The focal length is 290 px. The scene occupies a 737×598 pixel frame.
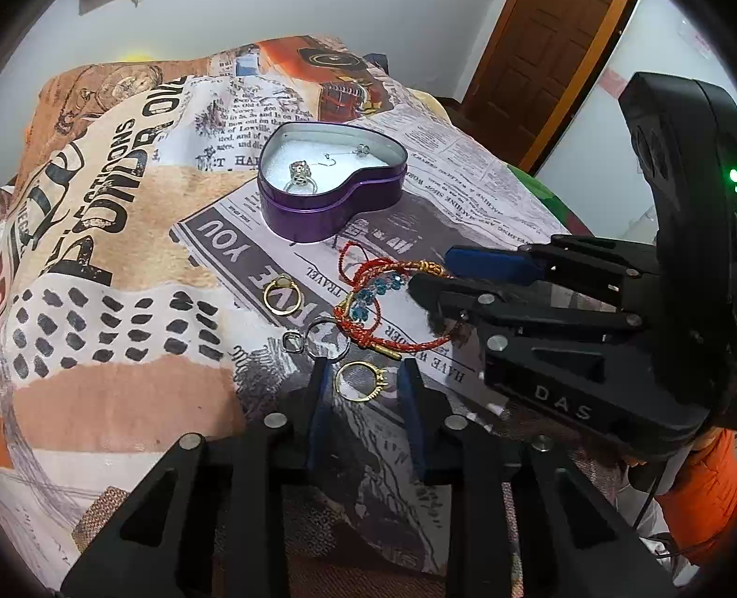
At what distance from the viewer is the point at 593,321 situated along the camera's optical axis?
77 mm

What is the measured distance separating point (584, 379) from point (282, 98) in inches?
12.58

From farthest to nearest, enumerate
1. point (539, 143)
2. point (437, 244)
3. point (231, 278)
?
point (539, 143) → point (437, 244) → point (231, 278)

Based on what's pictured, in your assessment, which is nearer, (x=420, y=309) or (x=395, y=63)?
(x=420, y=309)

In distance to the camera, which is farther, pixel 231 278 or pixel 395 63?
pixel 395 63

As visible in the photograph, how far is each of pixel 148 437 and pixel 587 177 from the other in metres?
1.275

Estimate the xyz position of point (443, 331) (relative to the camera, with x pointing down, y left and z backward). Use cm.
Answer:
(1.6, -3.7, -13.9)

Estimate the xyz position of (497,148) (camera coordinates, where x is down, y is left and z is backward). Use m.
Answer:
(-1.026, -0.884, -1.628)

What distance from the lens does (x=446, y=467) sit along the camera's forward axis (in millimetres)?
62

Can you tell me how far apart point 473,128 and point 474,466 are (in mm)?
2162

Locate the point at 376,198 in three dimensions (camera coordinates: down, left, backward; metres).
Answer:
(-0.065, -0.005, -0.178)

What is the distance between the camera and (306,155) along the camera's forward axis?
0.597ft

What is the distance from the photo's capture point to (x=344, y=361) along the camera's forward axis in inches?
4.91

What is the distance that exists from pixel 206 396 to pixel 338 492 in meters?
0.056

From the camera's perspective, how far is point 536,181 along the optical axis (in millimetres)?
280

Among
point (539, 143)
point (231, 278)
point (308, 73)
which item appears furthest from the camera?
point (539, 143)

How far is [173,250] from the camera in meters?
0.136

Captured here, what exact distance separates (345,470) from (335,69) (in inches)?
24.59

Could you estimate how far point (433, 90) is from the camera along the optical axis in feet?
5.341

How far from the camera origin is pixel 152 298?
110 millimetres

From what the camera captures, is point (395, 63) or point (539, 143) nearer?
point (539, 143)

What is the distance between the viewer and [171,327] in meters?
0.102

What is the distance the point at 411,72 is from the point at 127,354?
6.625ft
